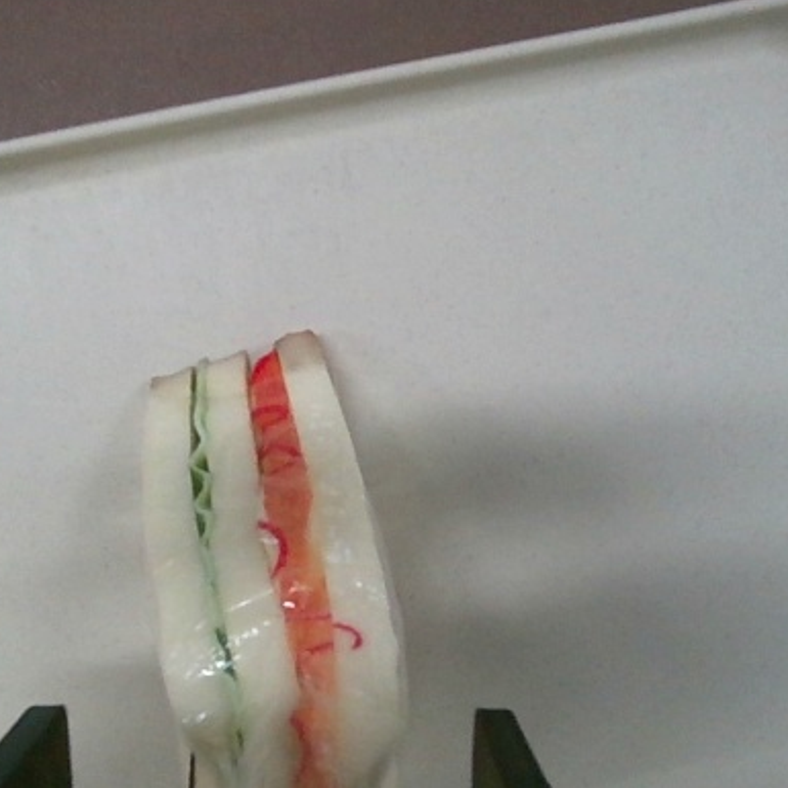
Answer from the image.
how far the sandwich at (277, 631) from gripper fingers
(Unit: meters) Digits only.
0.023
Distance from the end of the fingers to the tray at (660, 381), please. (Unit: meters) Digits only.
0.142
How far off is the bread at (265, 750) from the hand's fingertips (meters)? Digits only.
0.016
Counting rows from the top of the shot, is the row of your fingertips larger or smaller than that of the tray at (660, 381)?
larger
